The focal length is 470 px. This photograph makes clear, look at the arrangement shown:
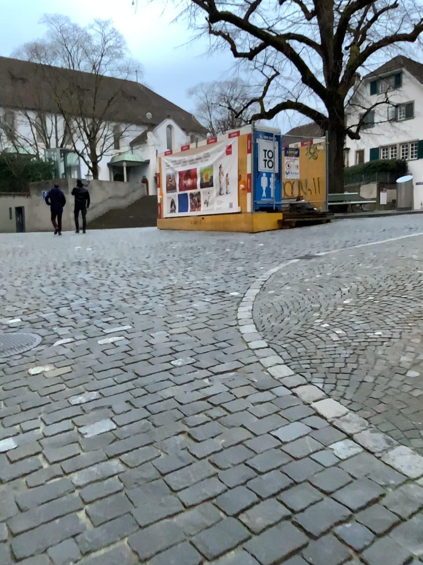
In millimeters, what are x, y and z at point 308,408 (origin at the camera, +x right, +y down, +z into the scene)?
(577, 777, 2768)

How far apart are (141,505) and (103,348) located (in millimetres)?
2018

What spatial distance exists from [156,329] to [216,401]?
1.58 m

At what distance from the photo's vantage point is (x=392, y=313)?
4234mm

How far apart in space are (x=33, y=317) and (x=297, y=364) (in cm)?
276

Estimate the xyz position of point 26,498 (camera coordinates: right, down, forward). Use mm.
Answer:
(-783, 944, 1996)

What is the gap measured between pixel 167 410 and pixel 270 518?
105 centimetres

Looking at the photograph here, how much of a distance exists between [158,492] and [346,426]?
1100 millimetres

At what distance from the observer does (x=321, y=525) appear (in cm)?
184

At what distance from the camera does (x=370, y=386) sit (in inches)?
116

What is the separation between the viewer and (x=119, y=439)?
246cm

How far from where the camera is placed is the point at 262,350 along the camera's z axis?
373 cm

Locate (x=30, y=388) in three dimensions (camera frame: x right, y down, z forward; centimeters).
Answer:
(-120, 74, 312)

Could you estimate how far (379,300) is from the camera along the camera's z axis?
15.4 feet

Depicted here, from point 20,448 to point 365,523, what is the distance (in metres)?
1.68

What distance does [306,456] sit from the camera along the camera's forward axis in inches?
90.2

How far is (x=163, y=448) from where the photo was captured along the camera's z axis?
93.3 inches

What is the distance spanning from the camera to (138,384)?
315 cm
